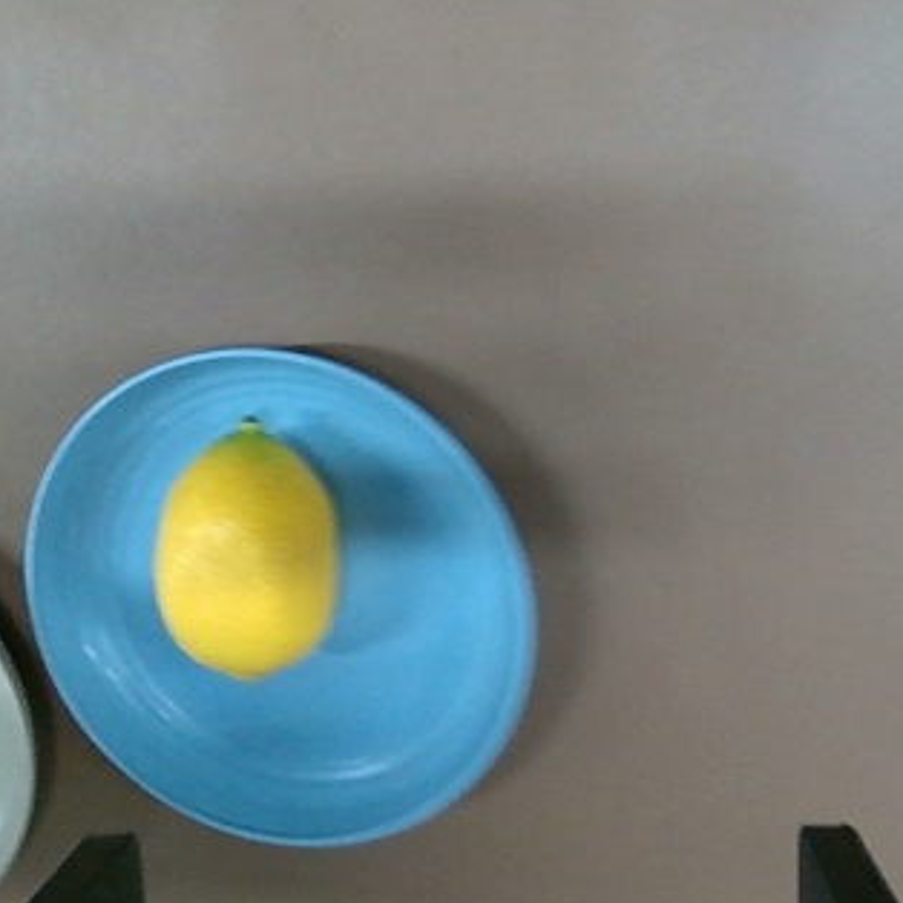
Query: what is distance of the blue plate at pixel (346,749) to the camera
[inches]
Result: 17.2 in
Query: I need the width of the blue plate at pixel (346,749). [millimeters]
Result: 195 mm
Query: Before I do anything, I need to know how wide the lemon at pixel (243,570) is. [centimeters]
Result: 7.1 cm
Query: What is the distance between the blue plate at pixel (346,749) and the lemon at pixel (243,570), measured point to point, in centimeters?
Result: 11.0 cm
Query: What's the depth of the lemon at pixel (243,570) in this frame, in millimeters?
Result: 363 mm
